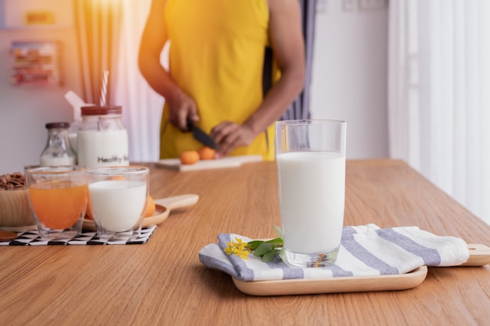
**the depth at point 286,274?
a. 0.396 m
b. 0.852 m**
b.

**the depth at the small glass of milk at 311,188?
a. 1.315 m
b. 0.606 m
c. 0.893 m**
c.

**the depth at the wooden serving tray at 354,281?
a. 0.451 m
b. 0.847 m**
b.

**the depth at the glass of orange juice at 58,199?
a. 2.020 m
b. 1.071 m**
b.

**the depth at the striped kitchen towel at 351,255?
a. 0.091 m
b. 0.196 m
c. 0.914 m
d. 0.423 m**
c.

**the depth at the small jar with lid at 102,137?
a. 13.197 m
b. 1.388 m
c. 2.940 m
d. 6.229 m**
b.

